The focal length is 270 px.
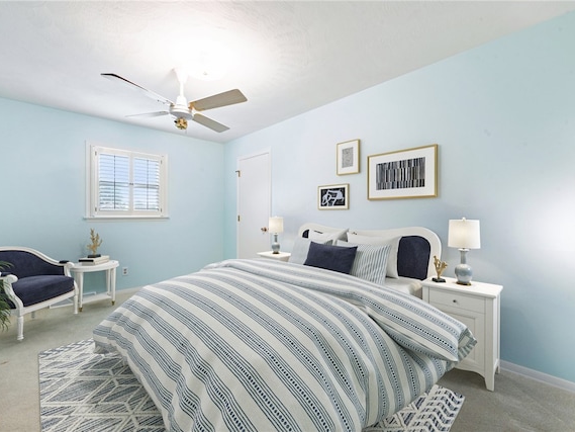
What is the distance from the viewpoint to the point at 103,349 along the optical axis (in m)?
2.08

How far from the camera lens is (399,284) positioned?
246cm

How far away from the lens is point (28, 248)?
3340 mm

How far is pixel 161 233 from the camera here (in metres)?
4.60

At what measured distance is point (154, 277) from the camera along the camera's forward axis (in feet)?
14.8

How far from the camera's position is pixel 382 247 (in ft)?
8.25

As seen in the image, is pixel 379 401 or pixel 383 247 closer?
pixel 379 401

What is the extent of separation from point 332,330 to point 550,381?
2008 millimetres

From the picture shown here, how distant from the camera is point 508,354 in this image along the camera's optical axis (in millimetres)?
2242

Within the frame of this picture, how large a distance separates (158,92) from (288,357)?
10.4 ft

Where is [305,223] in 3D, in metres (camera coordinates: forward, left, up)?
(3.88, -0.25, -0.10)

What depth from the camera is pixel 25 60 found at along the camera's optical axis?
2475mm

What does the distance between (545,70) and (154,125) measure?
4.61m

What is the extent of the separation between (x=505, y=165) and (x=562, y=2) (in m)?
1.11

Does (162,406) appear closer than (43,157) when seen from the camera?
Yes

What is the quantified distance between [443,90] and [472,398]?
2.52m

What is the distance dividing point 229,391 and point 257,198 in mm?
3738

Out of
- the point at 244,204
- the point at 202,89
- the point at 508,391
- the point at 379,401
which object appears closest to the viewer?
the point at 379,401

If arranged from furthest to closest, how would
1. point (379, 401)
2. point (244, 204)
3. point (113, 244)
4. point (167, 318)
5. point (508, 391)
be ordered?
1. point (244, 204)
2. point (113, 244)
3. point (508, 391)
4. point (167, 318)
5. point (379, 401)

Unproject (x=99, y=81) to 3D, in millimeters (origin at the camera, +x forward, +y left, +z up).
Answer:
(2860, 1973, 1411)

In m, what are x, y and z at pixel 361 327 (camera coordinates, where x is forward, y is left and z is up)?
(1.37, -0.37, -0.55)

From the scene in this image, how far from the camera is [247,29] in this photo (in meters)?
2.06

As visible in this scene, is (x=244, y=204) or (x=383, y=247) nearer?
(x=383, y=247)
